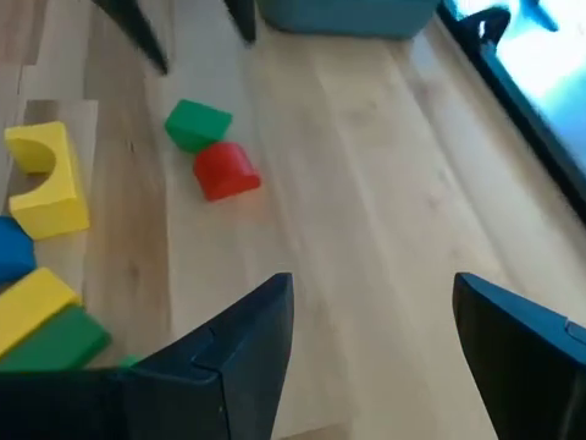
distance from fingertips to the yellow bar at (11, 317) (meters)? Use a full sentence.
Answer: Measured from the fingertips, the yellow bar at (11, 317) is 0.182 m away.
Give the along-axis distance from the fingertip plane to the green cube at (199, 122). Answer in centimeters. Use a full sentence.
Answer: The approach depth from the fingertips to the green cube at (199, 122) is about 18.1 cm.
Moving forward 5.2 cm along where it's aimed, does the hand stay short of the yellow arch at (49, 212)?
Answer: Yes.
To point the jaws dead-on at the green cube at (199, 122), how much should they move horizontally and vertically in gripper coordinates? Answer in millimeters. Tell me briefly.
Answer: Go 107 mm left and 23 mm up.
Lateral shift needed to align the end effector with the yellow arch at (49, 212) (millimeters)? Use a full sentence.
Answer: Compared with the fingertips, the yellow arch at (49, 212) sits off to the side by 166 mm left.
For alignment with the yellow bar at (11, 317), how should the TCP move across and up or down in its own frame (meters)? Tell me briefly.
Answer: Go 0.164 m left and 0.051 m down.
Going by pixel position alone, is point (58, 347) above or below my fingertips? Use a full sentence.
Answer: Point (58, 347) appears below the fingertips in the image.
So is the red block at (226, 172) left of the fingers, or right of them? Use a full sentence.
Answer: For alignment with the red block at (226, 172), the direction of travel is left.
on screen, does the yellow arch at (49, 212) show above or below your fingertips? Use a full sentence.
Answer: In the 2D image, the yellow arch at (49, 212) is above the fingertips.
